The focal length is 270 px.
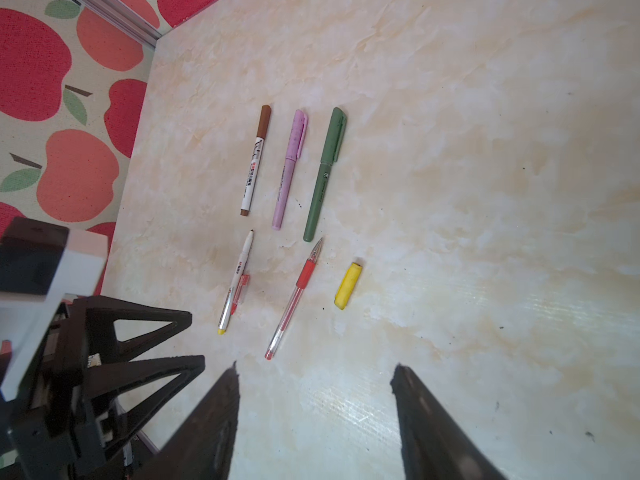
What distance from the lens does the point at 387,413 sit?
9.07 inches

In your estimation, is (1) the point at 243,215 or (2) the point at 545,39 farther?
(1) the point at 243,215

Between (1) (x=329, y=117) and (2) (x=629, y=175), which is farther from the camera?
(1) (x=329, y=117)

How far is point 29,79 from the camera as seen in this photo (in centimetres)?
50.0

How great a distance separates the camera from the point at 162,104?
55.0 cm

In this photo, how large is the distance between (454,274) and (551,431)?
10.3 cm

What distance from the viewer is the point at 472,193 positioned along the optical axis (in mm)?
215

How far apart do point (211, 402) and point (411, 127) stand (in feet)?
0.82

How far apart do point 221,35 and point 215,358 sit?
50.0 centimetres

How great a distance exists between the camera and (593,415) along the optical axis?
0.547 feet

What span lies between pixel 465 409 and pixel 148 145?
66.6 cm

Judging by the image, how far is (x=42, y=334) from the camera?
0.15 metres

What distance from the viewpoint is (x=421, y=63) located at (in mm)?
252

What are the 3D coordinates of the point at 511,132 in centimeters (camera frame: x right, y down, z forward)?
(14.7, -7.8, 20.6)

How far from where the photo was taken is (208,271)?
0.39 meters

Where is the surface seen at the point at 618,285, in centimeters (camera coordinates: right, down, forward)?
(18.1, 2.5, 16.7)

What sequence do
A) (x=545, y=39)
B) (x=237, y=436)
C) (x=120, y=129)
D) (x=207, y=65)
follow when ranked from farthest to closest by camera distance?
1. (x=120, y=129)
2. (x=207, y=65)
3. (x=237, y=436)
4. (x=545, y=39)

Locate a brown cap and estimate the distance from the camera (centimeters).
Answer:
[264,122], 35.4 centimeters
